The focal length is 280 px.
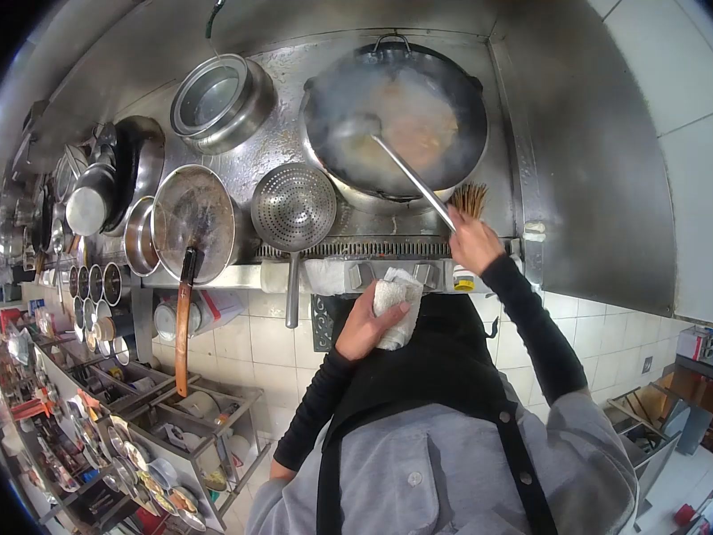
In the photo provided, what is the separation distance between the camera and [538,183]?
2.121 ft

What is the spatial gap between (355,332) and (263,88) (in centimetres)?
84.8

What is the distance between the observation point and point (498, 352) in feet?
4.72

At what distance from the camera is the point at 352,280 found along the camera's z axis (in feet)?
2.33

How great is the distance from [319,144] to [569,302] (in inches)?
68.14

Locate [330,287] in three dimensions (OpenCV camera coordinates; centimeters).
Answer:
(-7.0, 5.4, 73.3)

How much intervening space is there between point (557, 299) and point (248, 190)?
1.75 m

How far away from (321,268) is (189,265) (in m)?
0.35

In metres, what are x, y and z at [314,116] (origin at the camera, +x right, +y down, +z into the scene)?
(-0.102, -0.345, 0.559)

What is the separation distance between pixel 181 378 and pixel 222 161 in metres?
0.71

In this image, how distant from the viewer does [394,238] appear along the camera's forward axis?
0.78 metres

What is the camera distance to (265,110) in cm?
78.0

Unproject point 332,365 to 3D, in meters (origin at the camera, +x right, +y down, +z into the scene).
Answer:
(-0.037, 0.143, 0.383)

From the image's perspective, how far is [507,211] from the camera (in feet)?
2.41

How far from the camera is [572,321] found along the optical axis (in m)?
1.36

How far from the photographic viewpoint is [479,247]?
411 millimetres

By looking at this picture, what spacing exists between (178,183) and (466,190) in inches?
29.43

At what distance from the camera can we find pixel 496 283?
405mm
